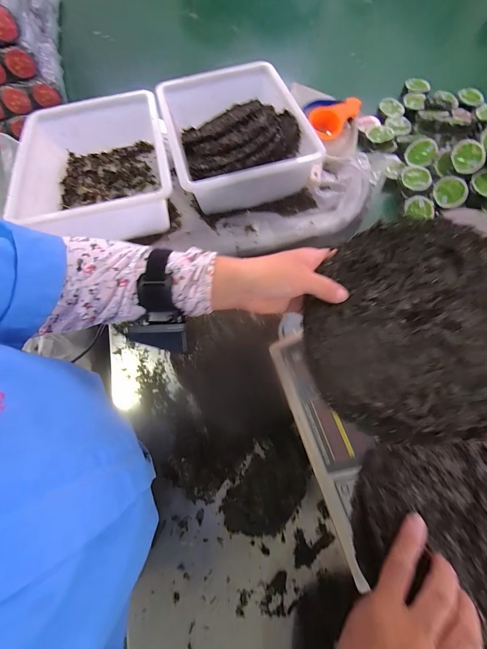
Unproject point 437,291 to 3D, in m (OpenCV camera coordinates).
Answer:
(0.181, -0.034, 0.271)

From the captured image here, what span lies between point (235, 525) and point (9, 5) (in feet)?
9.13

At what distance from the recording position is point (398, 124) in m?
1.87

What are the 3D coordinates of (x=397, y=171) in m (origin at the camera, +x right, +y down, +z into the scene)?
(0.948, -0.960, 1.706)

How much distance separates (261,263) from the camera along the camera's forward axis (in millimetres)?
285

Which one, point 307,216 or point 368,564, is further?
point 307,216

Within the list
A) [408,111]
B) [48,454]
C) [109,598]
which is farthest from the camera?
[408,111]

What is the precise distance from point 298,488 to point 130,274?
20.32 inches

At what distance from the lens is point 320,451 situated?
0.43 metres

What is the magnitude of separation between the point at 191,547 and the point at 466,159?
2106 millimetres

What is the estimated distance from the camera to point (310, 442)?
0.44 m

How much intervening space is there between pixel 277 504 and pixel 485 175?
1.99m

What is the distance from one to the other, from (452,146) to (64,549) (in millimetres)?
2207

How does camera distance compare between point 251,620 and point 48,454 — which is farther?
point 251,620

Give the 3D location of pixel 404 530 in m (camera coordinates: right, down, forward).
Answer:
(0.148, 0.185, 0.288)

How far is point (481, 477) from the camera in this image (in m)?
0.32

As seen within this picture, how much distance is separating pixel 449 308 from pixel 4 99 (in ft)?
8.64

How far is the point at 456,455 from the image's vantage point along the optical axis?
1.082 ft

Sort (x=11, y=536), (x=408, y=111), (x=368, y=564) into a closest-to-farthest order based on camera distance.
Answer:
(x=11, y=536), (x=368, y=564), (x=408, y=111)

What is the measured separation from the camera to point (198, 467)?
0.62m

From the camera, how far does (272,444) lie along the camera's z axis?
62.2cm

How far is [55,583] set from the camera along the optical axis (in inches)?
7.66

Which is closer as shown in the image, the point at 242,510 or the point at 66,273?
the point at 66,273
